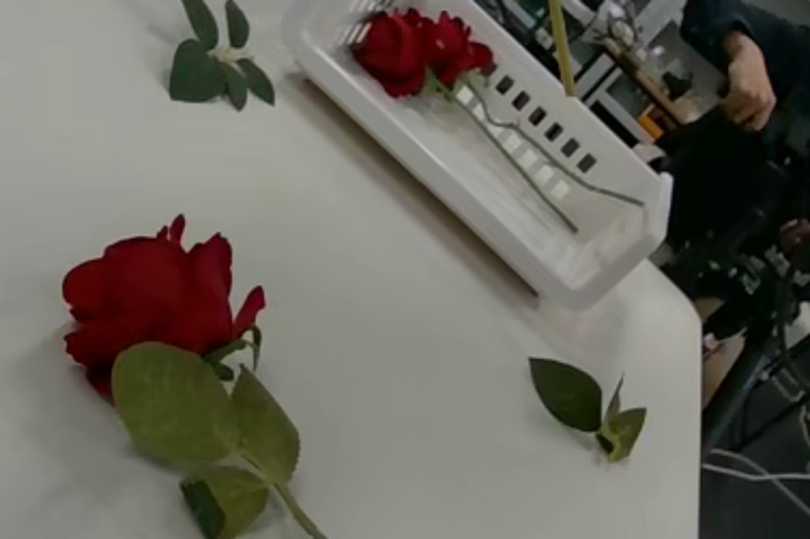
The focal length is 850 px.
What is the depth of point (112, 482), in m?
0.338
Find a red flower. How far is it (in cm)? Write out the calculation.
Location: (151, 293)
Edge pixels: (66, 338), (230, 270)
Size in the image = √((230 - 66)² + (338 - 270)²) = 178 px
Real size ≈ 7.8 cm
Distance from the camera = focal length × real size / size in the image = 850 × 7.8 / 178 = 37.2 cm
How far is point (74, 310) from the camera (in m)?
0.361
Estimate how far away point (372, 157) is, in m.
0.747
